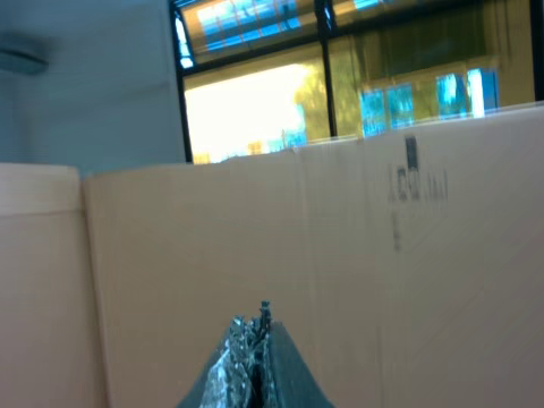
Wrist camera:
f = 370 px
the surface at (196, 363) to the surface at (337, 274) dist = 469 mm
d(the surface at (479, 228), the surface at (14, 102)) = 4299 mm
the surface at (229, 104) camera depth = 2933 mm
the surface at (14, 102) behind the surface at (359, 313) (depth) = 2806 mm
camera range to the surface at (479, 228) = 694 mm
